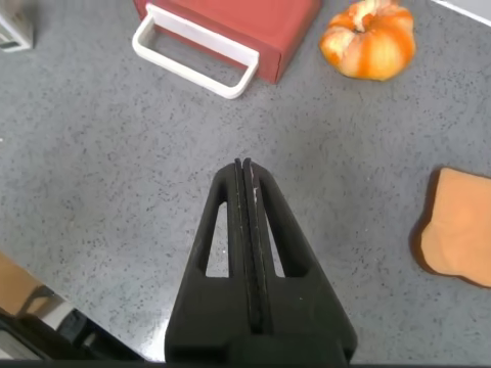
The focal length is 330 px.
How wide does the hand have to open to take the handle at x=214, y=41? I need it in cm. That'd be about 5.9 centimetres.
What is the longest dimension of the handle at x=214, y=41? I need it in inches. My estimate is 6.0 inches.
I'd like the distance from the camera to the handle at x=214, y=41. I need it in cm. About 38.1 centimetres.
